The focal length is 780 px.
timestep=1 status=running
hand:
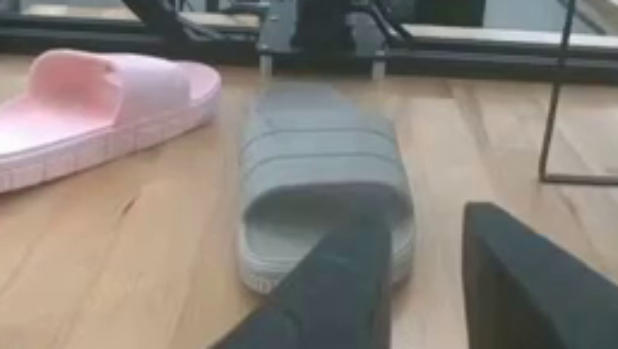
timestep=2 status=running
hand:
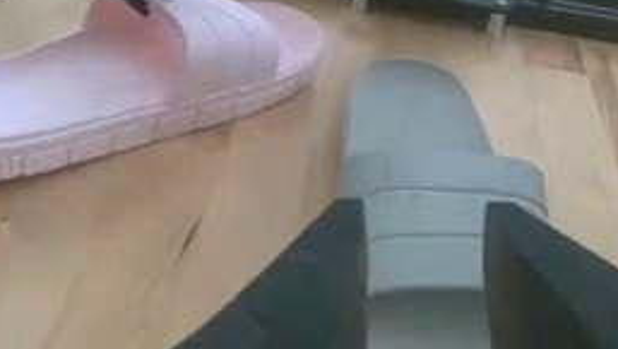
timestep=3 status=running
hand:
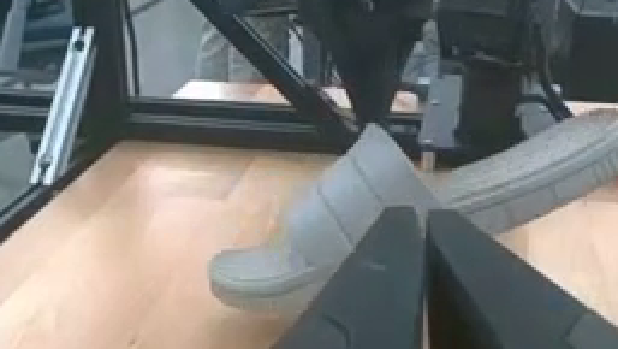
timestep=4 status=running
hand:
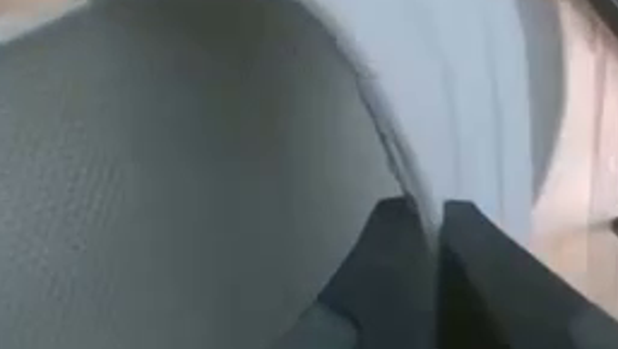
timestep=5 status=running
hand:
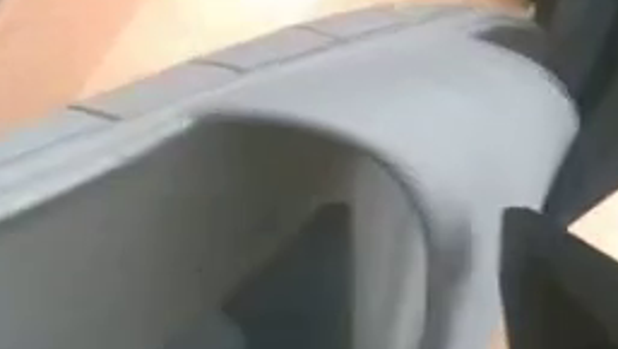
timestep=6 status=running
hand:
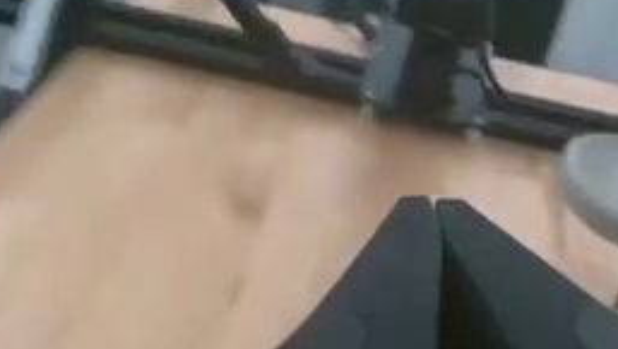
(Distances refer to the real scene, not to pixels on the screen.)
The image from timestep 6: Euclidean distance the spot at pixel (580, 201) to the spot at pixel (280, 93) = 425 millimetres
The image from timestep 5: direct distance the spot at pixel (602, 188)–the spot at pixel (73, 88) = 248 millimetres
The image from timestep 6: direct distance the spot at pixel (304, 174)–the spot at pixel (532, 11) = 1988 millimetres
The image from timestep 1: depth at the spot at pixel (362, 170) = 437 millimetres
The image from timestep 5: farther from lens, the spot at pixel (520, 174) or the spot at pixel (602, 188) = the spot at pixel (602, 188)
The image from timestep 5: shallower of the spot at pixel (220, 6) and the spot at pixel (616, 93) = the spot at pixel (616, 93)
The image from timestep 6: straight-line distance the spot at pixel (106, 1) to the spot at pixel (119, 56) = 68 millimetres
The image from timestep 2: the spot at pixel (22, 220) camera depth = 387 millimetres
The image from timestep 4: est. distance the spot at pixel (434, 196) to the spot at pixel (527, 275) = 23 millimetres
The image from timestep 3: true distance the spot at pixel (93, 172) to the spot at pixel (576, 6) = 2060 millimetres
